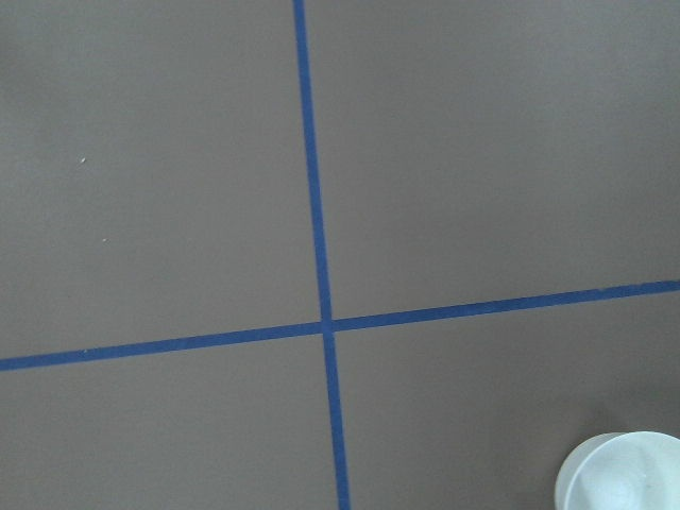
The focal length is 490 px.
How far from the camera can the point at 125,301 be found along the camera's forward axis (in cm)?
42.2

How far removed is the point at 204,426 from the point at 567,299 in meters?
0.324

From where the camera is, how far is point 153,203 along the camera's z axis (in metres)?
0.431

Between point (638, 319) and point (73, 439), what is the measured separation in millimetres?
484

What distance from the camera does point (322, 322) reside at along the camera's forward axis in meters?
0.419

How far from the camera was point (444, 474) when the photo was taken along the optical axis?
40.5 centimetres

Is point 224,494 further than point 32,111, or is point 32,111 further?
point 32,111

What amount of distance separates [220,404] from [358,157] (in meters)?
0.241

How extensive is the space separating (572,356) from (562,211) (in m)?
0.123

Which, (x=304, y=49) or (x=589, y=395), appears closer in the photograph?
(x=589, y=395)

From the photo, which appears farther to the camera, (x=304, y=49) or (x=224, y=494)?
(x=304, y=49)

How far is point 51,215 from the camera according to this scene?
1.414ft

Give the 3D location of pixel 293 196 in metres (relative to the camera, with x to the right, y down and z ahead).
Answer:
(-0.041, -0.054, 0.431)

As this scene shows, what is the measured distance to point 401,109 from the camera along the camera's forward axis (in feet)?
1.438

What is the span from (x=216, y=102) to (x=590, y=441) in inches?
16.77

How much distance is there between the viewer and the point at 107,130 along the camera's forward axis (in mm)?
439

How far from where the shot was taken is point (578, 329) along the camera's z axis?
0.417 meters

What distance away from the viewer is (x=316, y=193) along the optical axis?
1.413 ft

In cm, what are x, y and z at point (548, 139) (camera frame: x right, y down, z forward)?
(18.3, -10.4, 43.4)

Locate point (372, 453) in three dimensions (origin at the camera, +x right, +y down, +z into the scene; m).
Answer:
(0.026, 0.161, 0.407)

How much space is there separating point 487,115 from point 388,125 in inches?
3.46
